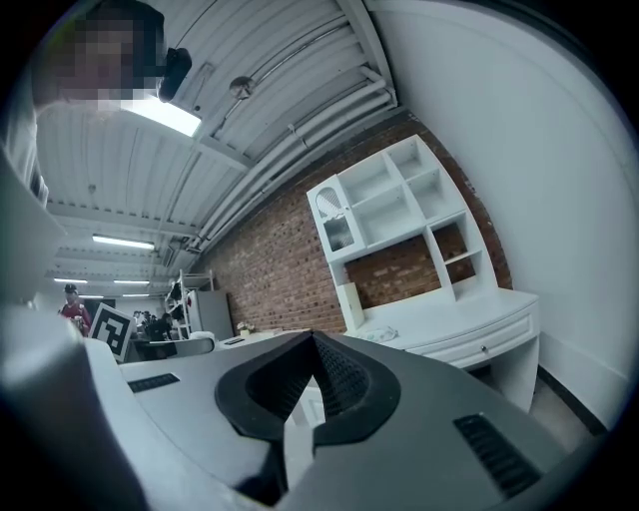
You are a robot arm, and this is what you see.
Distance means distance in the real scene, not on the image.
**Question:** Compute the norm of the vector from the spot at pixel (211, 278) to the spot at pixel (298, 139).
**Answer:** Close to 104.2in.

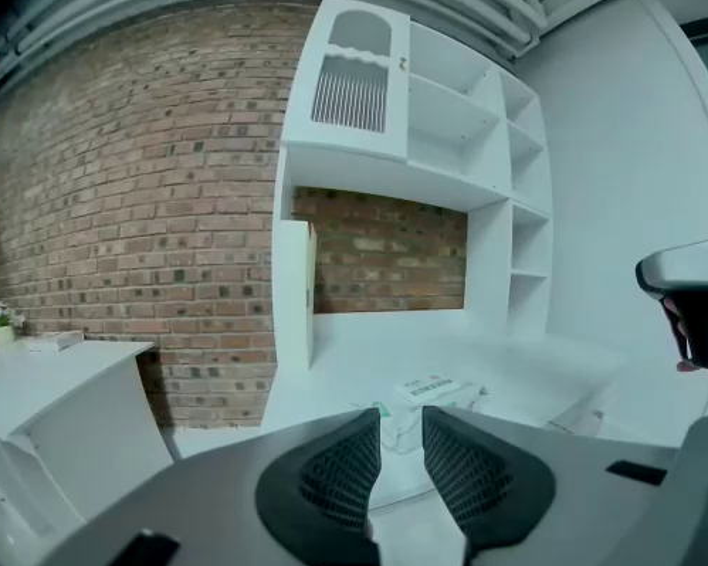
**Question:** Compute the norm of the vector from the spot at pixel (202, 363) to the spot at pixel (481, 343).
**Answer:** Close to 38.4in.

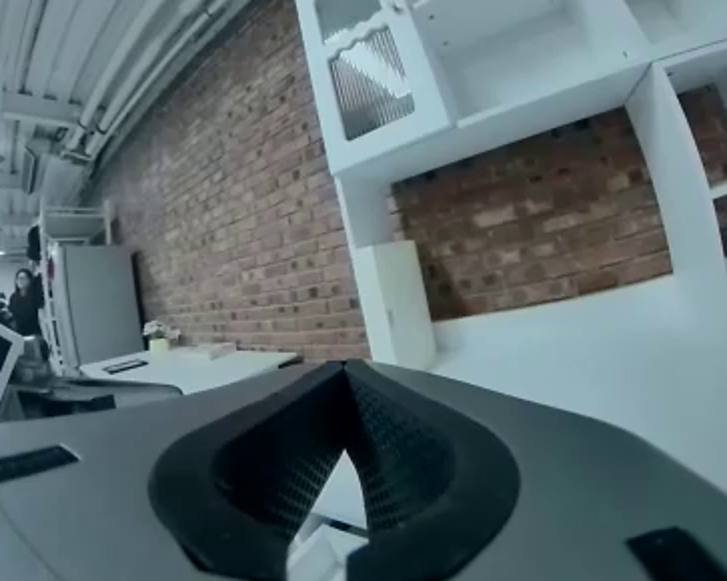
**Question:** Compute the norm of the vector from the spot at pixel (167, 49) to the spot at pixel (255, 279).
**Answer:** Close to 57.9in.

